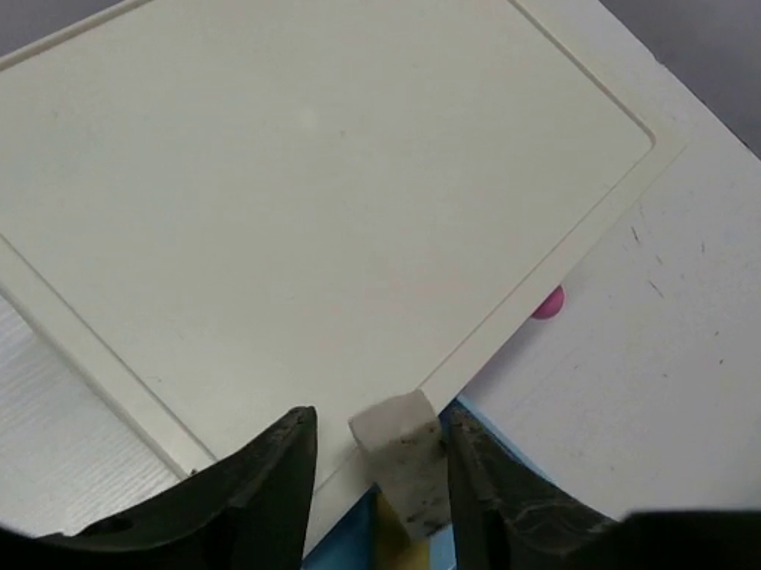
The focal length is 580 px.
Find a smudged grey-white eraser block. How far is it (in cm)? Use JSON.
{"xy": [398, 431], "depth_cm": 14.6}
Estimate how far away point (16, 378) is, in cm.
29.3
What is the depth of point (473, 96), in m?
0.220
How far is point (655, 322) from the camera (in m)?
0.411
